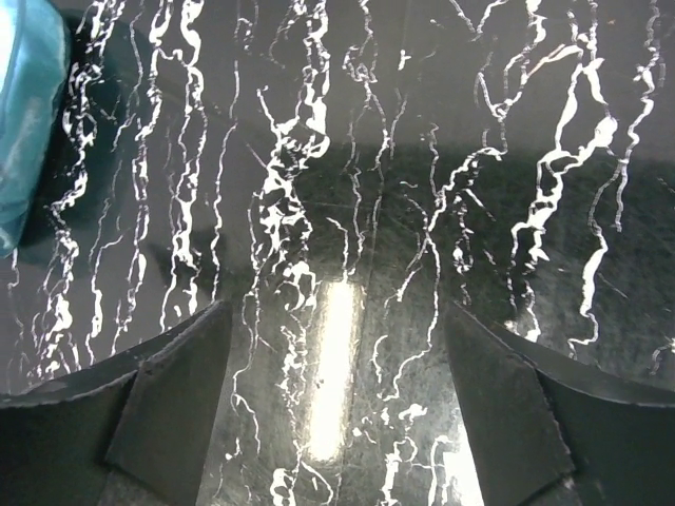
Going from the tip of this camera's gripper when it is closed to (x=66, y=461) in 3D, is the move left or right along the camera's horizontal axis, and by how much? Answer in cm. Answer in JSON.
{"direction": "left", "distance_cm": 3.9}

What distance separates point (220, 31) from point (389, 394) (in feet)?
1.211

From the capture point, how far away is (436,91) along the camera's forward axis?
0.326 metres

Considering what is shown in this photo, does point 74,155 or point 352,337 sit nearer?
point 352,337

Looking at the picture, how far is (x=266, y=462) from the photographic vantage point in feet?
1.251

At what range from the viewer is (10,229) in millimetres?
466

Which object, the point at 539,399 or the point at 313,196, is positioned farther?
the point at 313,196

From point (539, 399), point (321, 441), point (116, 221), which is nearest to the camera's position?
point (539, 399)

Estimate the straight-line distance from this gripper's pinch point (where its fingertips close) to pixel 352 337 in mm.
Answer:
208

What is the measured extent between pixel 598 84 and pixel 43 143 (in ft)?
1.762

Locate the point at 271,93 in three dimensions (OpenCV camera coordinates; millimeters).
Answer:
(-64, -150, 375)

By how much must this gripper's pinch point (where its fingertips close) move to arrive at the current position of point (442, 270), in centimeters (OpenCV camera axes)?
(8.1, -0.9, 17.7)

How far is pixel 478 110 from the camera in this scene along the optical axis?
0.315m

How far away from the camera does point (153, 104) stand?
421mm

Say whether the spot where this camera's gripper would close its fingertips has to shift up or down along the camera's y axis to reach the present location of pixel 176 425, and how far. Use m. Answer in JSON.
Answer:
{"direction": "down", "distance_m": 0.021}

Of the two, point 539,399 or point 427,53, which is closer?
point 539,399

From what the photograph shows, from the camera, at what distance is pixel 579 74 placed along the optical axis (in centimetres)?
29.2

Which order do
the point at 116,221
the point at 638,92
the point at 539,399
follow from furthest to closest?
the point at 116,221, the point at 638,92, the point at 539,399

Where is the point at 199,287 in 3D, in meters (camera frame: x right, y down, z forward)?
(-0.139, 0.029, 0.404)

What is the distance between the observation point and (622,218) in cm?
28.4

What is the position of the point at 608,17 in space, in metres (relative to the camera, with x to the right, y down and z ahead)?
(0.186, -0.168, 0.286)

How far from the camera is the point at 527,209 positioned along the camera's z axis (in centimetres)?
30.4

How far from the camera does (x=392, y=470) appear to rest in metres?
0.341

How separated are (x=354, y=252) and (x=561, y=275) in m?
0.158

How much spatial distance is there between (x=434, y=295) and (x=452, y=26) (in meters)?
0.212

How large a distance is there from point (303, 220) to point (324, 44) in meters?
0.154

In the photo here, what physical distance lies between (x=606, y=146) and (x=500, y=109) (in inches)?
3.07
